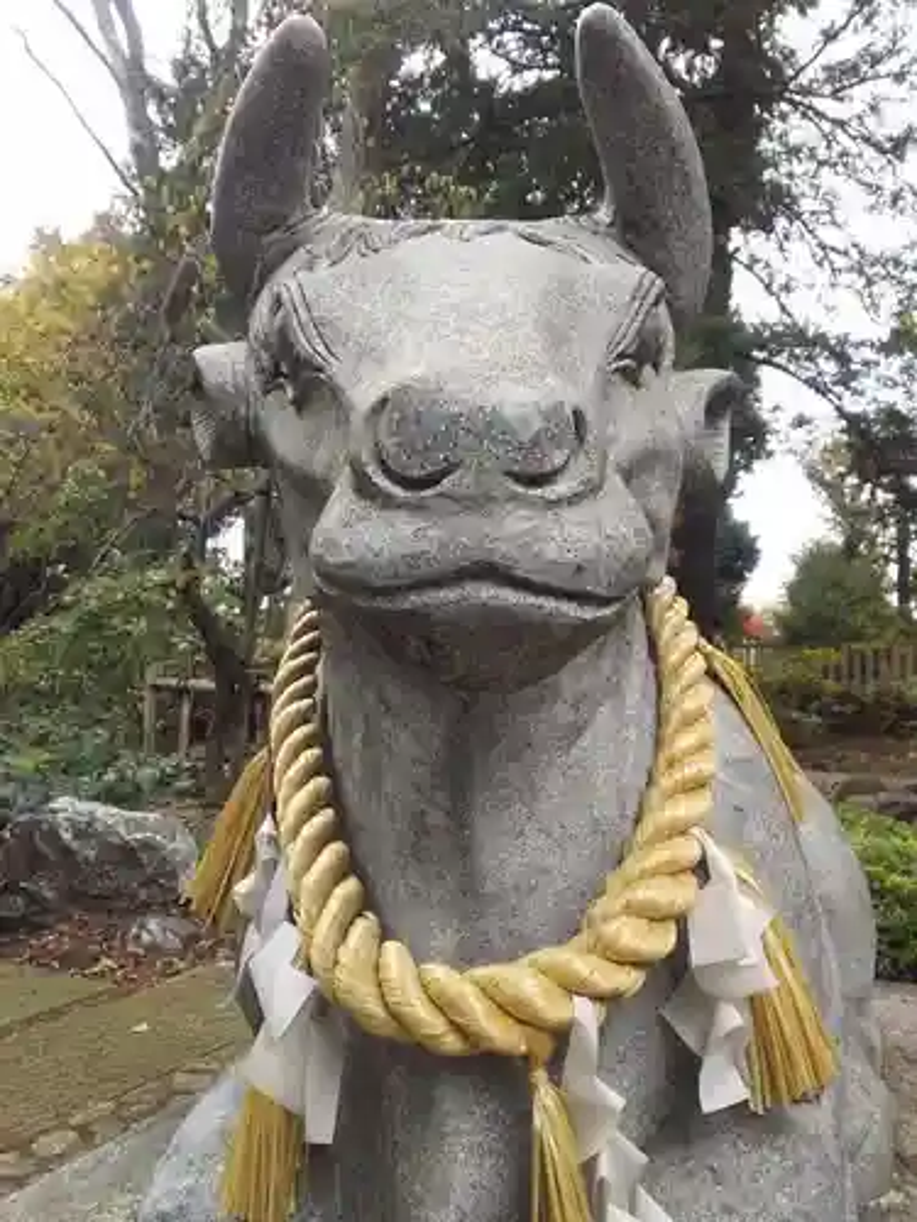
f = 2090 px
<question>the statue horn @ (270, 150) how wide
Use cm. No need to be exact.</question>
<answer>9 cm.</answer>
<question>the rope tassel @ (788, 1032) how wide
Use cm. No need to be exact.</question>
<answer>8 cm.</answer>
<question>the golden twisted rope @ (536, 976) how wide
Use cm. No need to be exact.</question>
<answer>41 cm.</answer>
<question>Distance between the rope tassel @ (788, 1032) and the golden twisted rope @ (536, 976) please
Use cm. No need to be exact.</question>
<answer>30 cm.</answer>
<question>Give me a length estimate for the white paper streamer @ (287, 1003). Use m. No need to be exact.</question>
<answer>0.32 m.</answer>
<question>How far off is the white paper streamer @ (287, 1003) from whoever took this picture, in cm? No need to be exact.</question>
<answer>206 cm.</answer>
